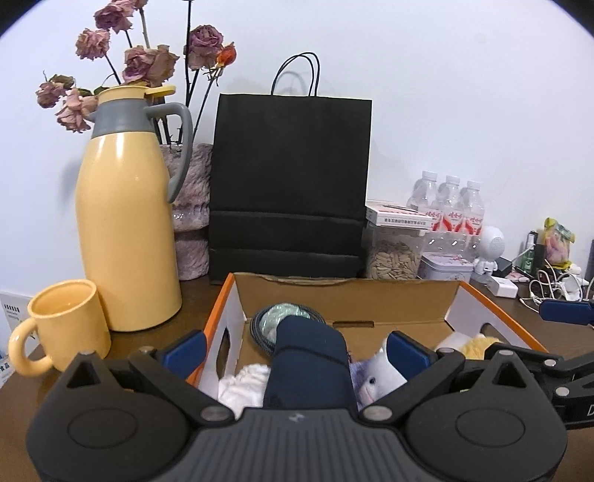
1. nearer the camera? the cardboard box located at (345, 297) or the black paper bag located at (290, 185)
The cardboard box, by the look of it.
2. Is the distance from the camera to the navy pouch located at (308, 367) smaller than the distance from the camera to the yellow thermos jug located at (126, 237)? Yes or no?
yes
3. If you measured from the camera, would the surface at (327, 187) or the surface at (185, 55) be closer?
The surface at (185, 55) is closest.
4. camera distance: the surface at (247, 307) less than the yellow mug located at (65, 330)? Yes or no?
no
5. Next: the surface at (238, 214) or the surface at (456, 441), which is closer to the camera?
The closer one is the surface at (456, 441).
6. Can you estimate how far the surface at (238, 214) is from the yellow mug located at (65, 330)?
That's roughly 0.312 m.
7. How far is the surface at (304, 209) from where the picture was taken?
It's about 0.436 m away.
